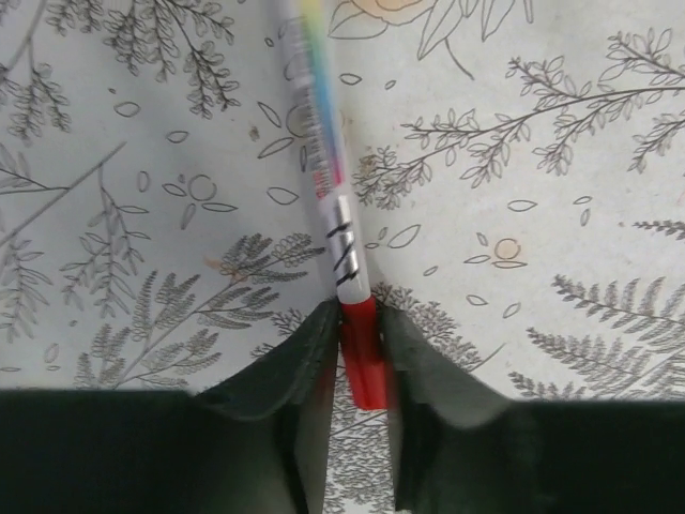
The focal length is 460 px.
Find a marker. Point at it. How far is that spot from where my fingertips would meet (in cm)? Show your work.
Where the fingertips would meet: pixel (362, 320), depth ≈ 14.9 cm
Marker: pixel (305, 34), depth ≈ 12.1 cm
Forward = object depth − fingertip depth = 12.1 − 14.9 = -2.8 cm
Right of the fingertips ≈ -1.5 cm
Down from the fingertips ≈ -7.9 cm
Straight-line distance = √(forward² + right² + down²) = √((-2.8)² + (-1.5)² + (-7.9)²) = 8.5 cm
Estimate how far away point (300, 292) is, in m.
0.15
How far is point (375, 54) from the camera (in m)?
0.12
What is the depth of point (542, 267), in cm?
14.4
